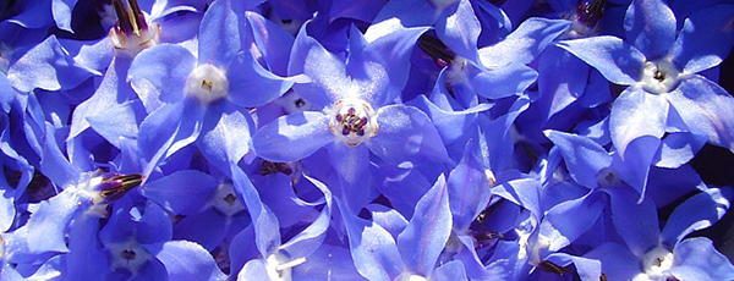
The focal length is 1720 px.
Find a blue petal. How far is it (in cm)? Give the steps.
Pixel: (427, 230)
Edge pixels: (414, 271), (443, 176)
Size in the image = sqrt((443 - 414)^2 + (271 - 176)^2) = 99 px
Actual size ≈ 1.3 cm
Distance from the camera = focal length * actual size / size in the image = 1720 * 1.3 / 99 = 22.6 cm
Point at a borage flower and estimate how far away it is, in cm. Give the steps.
Pixel: (354, 109)
Edge pixels: (253, 138), (417, 109)
Size in the image = sqrt((417 - 253)^2 + (138 - 109)^2) = 167 px
Actual size ≈ 2.2 cm
Distance from the camera = focal length * actual size / size in the image = 1720 * 2.2 / 167 = 22.7 cm
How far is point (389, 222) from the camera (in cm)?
22.8
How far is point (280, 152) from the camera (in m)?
0.224
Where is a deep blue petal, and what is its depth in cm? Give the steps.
Pixel: (608, 58)
Edge pixels: (560, 42), (641, 71)
Size in the image = sqrt((641 - 560)^2 + (71 - 42)^2) = 86 px
Actual size ≈ 1.2 cm
Distance from the camera = focal length * actual size / size in the image = 1720 * 1.2 / 86 = 24.0 cm
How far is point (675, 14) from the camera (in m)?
0.235
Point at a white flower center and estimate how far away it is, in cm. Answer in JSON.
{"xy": [352, 121], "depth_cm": 22.4}
